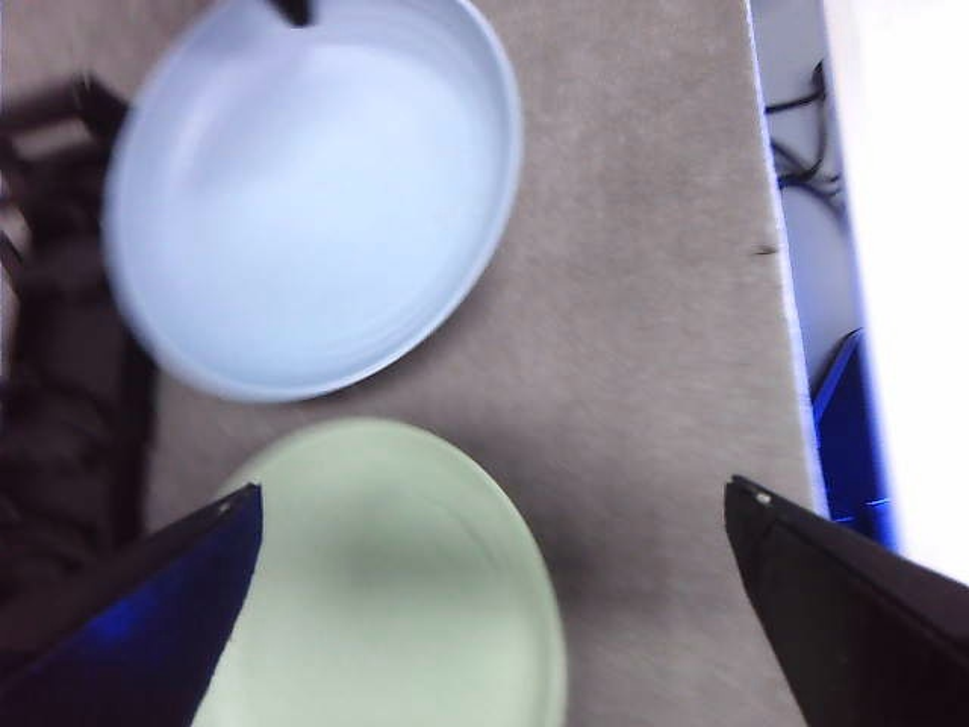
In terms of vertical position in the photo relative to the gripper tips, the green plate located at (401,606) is further down.
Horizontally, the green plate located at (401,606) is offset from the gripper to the left.
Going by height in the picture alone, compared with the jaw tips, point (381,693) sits lower.
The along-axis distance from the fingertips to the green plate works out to 6 inches.
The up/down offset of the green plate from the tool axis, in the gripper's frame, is 6 inches down.
